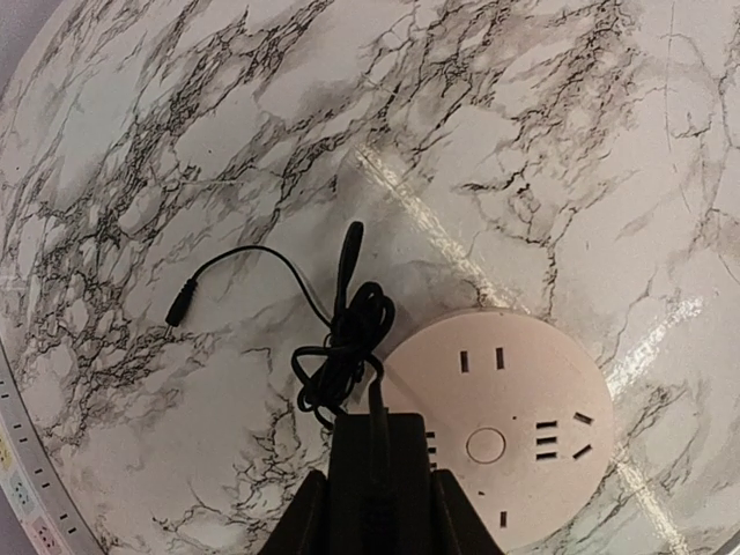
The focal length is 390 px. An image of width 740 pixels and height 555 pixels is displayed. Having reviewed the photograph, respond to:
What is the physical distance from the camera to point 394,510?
7.3 centimetres

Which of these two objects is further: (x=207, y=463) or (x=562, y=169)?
(x=207, y=463)

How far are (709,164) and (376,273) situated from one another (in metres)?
0.174

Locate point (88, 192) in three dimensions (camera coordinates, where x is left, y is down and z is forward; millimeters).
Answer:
(198, -64, 213)

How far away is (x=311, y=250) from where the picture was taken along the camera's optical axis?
17.7 cm

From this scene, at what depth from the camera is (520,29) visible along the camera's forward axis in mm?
157

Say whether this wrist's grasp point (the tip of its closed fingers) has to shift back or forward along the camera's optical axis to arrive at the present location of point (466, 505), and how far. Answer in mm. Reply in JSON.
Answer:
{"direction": "back", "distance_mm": 22}

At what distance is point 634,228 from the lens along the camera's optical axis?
5.77 inches

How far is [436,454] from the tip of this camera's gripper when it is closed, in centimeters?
4.7

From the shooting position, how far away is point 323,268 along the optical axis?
17.5 cm

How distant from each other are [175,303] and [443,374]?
0.146 m

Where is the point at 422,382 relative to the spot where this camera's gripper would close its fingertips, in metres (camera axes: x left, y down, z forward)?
(-0.015, -0.019, 0.043)

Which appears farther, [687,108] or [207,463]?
[207,463]

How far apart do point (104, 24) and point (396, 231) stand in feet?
1.022

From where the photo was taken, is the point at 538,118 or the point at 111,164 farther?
the point at 111,164

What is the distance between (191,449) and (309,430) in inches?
3.05

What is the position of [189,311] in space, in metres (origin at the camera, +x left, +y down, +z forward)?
(0.100, 0.014, 0.191)

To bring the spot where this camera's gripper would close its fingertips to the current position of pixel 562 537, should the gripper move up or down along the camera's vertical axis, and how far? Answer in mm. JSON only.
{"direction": "down", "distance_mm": 69}

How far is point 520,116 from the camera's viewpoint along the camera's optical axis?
15.8 centimetres

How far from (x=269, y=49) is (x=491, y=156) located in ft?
0.443

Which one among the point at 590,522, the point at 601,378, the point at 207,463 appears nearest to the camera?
the point at 601,378

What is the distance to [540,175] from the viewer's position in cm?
15.6

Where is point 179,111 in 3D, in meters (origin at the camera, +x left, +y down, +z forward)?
(0.117, -0.103, 0.196)

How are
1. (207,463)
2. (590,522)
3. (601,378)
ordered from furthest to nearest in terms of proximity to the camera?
(207,463) > (590,522) > (601,378)

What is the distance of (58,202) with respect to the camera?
0.726ft

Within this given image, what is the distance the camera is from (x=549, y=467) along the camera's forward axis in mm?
126

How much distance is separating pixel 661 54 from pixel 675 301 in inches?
5.01
